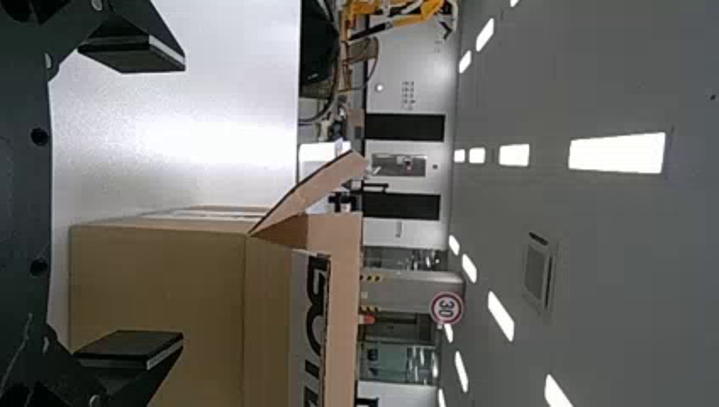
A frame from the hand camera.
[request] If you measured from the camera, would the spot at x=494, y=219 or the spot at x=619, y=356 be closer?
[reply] the spot at x=619, y=356
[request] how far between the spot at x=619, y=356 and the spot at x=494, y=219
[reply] 3.50 metres
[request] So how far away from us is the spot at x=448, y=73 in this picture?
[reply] 9.75 metres
